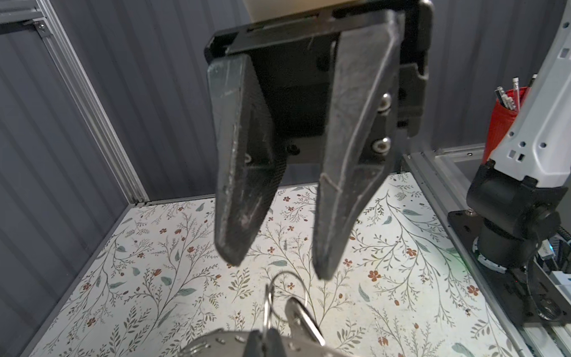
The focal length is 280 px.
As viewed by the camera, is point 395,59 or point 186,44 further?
point 186,44

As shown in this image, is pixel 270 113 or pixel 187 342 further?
pixel 187 342

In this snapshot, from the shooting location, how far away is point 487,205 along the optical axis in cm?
38.9

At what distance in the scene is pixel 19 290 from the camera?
46.2 centimetres

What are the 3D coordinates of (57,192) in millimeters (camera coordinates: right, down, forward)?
(-480, 28, 558)

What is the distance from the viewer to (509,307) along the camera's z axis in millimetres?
389

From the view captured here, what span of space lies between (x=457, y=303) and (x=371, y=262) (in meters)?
0.122

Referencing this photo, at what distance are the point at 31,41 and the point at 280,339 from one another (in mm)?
744

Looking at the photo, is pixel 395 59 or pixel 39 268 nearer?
pixel 395 59

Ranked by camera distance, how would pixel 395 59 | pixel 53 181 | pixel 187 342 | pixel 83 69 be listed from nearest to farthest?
pixel 395 59
pixel 187 342
pixel 53 181
pixel 83 69

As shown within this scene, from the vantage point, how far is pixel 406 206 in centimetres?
57.7

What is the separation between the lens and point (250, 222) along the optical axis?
0.395ft

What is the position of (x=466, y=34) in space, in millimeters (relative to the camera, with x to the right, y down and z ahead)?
(345, -260, 583)

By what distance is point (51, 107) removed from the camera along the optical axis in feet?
1.851

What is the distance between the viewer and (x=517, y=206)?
1.180 ft

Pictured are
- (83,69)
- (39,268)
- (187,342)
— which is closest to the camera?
(187,342)

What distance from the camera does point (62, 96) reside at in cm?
59.7

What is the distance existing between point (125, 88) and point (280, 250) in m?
0.498

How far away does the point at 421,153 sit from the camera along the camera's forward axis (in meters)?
0.713

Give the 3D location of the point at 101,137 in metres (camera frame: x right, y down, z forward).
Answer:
(-0.466, -0.096, 0.682)

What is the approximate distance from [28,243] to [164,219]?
255 millimetres

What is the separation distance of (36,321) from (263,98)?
638 mm

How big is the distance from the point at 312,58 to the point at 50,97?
0.684m
